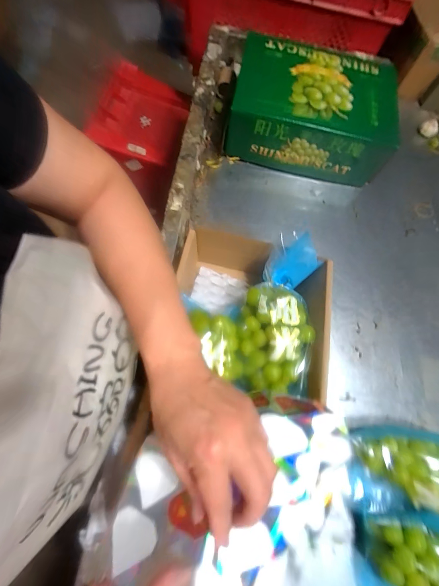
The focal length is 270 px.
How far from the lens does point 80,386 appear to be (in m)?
0.205

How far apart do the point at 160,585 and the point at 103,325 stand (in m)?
0.181

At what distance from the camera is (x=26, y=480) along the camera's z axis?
0.155 m

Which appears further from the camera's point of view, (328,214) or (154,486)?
(328,214)

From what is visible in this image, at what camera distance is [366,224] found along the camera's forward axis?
2.000 feet

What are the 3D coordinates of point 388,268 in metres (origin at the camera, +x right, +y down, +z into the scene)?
(0.370, -0.055, 0.578)

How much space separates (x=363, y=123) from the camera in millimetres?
544

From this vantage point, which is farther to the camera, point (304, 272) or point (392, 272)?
point (392, 272)

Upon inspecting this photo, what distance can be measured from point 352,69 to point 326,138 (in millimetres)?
210

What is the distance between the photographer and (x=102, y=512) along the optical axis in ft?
1.090

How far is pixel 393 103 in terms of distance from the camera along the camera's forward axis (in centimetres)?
55.7

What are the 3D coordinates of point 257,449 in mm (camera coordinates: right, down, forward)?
(27, 111, 192)

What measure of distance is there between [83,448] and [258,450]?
0.462 ft

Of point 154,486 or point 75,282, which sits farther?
point 154,486

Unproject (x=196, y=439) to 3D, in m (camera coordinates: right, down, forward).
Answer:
(-0.016, 0.098, 0.181)

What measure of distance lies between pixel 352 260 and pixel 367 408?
0.298 metres

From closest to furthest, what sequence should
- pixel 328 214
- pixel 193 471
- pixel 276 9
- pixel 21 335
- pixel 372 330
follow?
pixel 21 335
pixel 193 471
pixel 372 330
pixel 328 214
pixel 276 9

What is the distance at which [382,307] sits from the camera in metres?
0.549

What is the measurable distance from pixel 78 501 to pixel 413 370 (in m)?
0.568

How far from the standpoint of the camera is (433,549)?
351mm

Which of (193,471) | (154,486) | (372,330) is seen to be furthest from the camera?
(372,330)

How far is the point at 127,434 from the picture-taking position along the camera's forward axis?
13.99 inches

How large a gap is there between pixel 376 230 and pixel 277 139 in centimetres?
30.2
